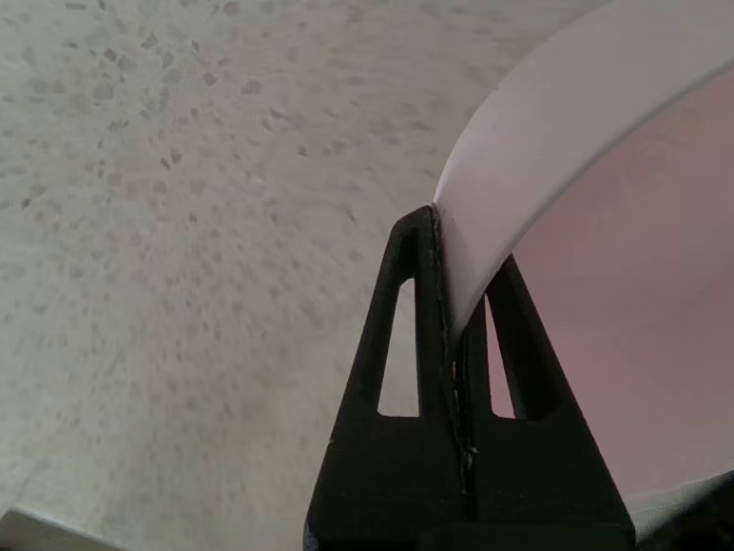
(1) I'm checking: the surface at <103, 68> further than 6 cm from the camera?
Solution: Yes.
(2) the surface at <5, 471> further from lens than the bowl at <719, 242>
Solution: Yes.
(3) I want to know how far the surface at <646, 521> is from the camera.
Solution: Roughly 27.4 cm.
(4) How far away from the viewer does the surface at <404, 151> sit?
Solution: Roughly 16.9 cm.
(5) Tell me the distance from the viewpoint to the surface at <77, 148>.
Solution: Roughly 15.8 cm.
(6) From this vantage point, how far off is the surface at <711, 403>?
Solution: Roughly 17.3 cm.
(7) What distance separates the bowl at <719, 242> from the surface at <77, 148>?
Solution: Roughly 17.7 cm.
